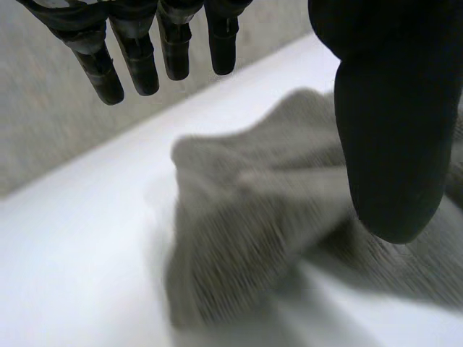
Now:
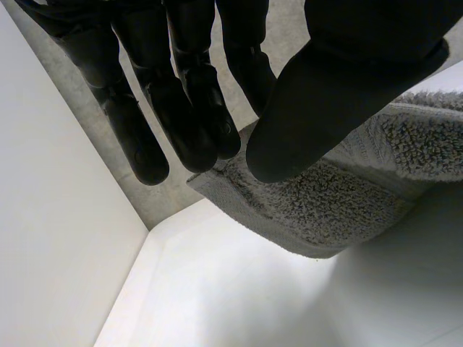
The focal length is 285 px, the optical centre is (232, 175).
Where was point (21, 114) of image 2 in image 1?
out of view
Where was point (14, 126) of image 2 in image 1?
out of view
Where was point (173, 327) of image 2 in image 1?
out of view
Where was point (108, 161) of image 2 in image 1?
out of view
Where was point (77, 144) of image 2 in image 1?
out of view
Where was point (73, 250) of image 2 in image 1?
out of view
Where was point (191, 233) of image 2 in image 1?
[15, 221]
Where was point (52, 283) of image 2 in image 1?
out of view
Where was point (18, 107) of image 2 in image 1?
out of view
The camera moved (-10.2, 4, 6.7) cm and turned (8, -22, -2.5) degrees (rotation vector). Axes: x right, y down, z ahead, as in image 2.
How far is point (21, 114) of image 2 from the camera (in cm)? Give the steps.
In image 1: out of view, so can't triangulate
Depth by eye ≈ 45.2 cm
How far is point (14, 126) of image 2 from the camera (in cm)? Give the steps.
In image 1: out of view, so can't triangulate
Depth by eye ≈ 42.2 cm
